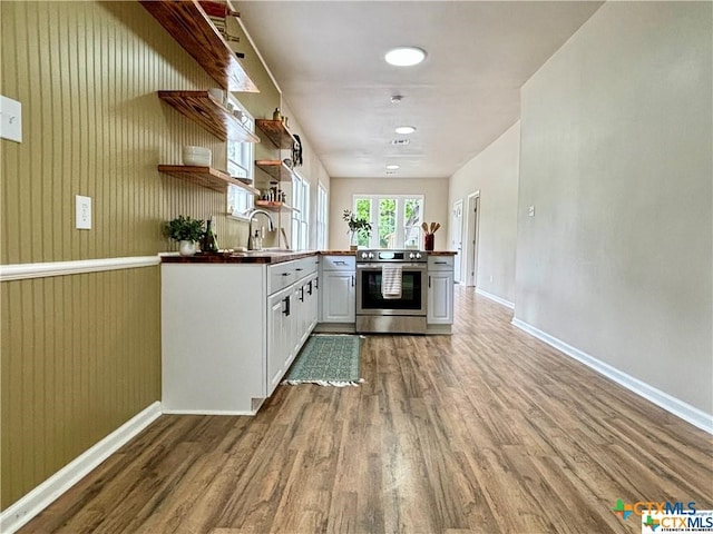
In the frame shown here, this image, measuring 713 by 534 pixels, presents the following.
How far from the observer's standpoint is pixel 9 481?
1293 millimetres

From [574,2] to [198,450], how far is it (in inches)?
145

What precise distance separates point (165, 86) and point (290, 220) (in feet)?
10.9

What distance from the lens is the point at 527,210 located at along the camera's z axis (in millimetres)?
4438

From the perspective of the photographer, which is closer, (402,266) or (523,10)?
(523,10)

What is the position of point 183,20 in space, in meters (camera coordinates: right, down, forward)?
(-0.84, -1.19, 2.02)

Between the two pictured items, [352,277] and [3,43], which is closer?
[3,43]

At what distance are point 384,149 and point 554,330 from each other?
16.7ft

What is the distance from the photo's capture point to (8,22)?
1238 mm

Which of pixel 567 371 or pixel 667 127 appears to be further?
pixel 567 371

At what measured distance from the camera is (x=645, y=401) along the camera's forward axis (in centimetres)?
248

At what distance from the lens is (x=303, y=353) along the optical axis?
3.47 metres

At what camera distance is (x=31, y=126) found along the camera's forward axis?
4.37 ft

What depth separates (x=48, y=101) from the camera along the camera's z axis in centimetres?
140

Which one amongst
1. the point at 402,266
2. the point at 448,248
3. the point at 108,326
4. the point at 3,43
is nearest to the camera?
the point at 3,43

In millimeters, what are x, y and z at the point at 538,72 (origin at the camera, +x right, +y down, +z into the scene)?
(1819, -1942, 4172)

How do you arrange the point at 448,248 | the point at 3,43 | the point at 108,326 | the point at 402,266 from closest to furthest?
the point at 3,43 → the point at 108,326 → the point at 402,266 → the point at 448,248

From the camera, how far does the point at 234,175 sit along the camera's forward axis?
332 cm

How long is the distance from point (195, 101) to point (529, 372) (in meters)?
2.77

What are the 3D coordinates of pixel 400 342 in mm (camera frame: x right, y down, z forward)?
(419, 716, 3979)

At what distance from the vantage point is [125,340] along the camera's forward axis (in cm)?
189

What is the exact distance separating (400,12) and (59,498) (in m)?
3.47

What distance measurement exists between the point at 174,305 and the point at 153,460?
76 cm
